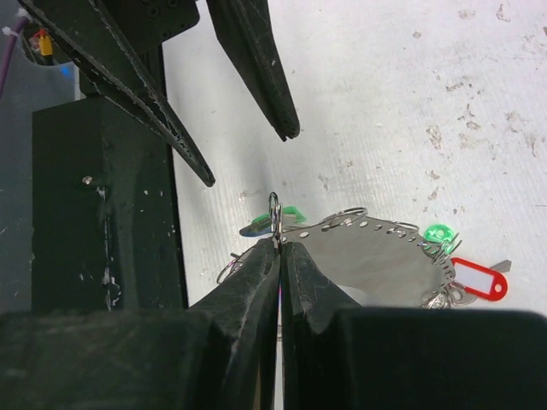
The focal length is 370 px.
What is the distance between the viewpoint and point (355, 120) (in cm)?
32.0

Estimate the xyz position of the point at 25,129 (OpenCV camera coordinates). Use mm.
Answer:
(-246, -75, 373)

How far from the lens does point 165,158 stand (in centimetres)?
34.0

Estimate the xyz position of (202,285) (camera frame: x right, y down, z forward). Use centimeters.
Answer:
(-5.7, 6.6, 30.5)

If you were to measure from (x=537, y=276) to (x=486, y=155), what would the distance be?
100 mm

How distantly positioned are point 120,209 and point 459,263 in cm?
28.6

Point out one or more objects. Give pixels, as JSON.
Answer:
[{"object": "keyring", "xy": [372, 249]}]

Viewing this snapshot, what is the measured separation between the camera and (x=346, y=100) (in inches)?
12.82

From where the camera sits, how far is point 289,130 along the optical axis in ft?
0.511

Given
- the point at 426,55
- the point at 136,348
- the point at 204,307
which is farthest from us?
the point at 426,55

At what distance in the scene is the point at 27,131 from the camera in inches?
14.63

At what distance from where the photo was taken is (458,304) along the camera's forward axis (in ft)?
0.879

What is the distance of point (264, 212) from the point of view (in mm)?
311

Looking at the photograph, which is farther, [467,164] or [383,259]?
[467,164]

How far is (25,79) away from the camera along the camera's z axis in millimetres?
390

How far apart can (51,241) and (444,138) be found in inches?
13.84

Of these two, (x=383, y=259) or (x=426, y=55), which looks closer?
(x=383, y=259)

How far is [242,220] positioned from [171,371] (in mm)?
280
